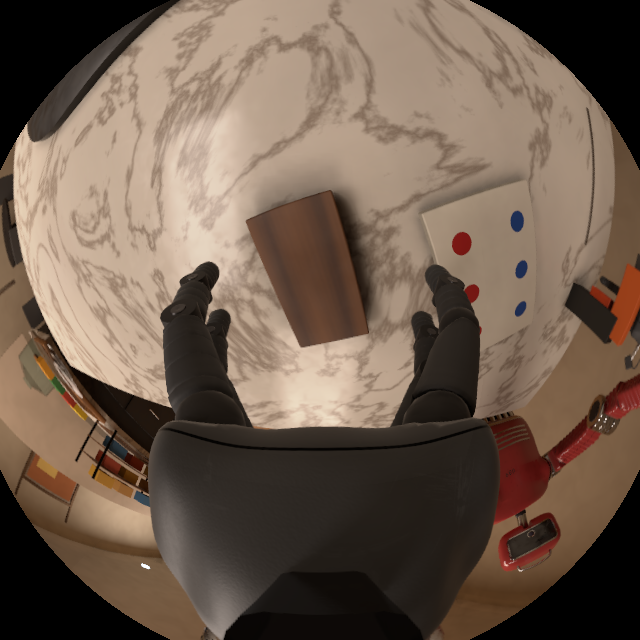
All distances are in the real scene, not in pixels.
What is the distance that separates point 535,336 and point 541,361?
11.8 cm

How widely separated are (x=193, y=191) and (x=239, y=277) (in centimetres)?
11.5

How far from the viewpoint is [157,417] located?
1445 mm

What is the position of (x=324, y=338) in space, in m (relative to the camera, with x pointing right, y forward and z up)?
(0.005, 0.232, -0.020)

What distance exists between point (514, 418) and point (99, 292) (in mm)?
1206

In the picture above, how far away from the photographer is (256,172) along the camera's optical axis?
164 millimetres

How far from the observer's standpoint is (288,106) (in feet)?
0.409

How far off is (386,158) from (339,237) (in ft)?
0.306

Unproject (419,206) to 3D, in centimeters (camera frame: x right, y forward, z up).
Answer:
(9.8, 17.3, 11.2)

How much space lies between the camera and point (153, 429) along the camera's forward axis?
4.556 ft

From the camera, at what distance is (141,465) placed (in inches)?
43.27

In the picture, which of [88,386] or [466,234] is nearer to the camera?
[466,234]

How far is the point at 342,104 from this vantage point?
0.122 m

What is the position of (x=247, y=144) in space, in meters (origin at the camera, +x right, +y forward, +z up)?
(-0.070, 0.147, 0.168)

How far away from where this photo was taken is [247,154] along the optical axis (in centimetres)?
15.3

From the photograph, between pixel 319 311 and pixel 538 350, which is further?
pixel 538 350

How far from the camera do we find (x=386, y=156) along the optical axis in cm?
15.0

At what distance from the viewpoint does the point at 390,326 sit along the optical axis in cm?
25.2

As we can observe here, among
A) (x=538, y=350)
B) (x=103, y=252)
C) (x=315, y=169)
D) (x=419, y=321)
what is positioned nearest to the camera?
(x=419, y=321)

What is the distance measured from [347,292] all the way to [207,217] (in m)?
0.170

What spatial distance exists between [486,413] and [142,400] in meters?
2.249

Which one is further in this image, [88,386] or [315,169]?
[88,386]

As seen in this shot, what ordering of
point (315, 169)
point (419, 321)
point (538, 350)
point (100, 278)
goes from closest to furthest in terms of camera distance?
point (419, 321) < point (315, 169) < point (100, 278) < point (538, 350)
